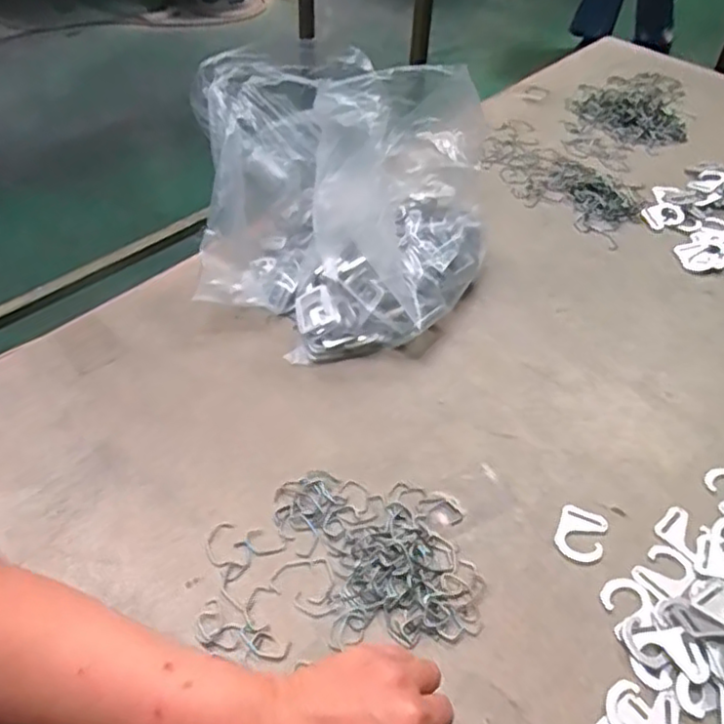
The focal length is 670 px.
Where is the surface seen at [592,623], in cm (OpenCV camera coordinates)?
(15.9, 18.0, 46.1)

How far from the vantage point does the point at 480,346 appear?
657 mm

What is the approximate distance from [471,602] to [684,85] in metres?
1.010

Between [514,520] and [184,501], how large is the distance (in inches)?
10.06

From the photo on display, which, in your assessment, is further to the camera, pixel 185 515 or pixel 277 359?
pixel 277 359

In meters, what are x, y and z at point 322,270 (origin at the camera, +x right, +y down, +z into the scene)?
(-0.038, -0.088, 0.647)

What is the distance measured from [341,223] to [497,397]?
0.226 metres

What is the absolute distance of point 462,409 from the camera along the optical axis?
0.594 meters

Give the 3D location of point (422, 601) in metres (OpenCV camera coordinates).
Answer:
(0.042, 0.166, 0.464)

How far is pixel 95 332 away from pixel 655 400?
1.719ft

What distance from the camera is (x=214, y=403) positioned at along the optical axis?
58.8cm

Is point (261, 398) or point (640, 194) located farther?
point (640, 194)

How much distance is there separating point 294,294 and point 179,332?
11.9cm

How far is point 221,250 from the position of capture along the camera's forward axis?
0.643 metres

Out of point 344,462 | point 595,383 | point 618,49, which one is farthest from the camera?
point 618,49

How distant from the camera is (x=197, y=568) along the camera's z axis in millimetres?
481

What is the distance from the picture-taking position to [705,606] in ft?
1.493

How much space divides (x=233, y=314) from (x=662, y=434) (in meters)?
0.412

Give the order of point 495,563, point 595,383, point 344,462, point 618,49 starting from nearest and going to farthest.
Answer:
point 495,563
point 344,462
point 595,383
point 618,49

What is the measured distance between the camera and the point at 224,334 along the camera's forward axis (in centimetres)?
64.8

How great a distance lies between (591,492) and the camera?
538mm

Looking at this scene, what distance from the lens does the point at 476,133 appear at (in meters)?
0.673

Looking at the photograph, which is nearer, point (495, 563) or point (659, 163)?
point (495, 563)
